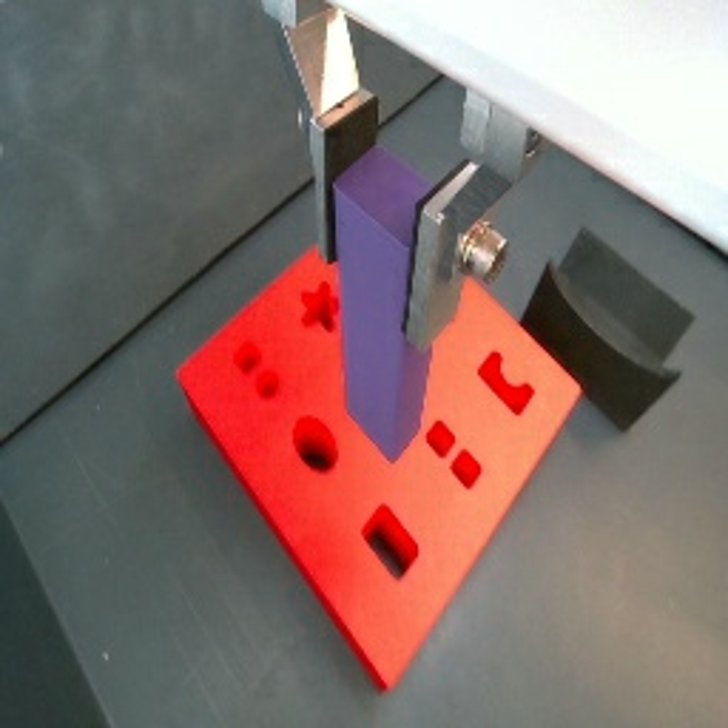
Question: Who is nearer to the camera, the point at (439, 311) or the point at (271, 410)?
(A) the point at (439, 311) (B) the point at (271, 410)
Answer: (A) the point at (439, 311)

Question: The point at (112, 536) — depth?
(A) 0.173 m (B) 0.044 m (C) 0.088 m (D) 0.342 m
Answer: (D) 0.342 m

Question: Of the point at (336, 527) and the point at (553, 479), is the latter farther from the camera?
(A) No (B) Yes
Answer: (B) Yes

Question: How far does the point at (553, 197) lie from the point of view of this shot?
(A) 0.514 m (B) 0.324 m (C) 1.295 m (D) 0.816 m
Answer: (A) 0.514 m

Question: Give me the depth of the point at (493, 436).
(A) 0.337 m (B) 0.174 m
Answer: (A) 0.337 m

